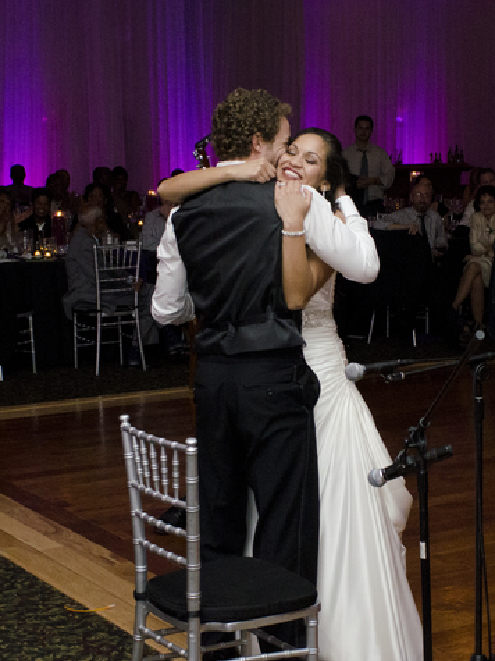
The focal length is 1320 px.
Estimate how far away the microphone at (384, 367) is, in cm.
247.7
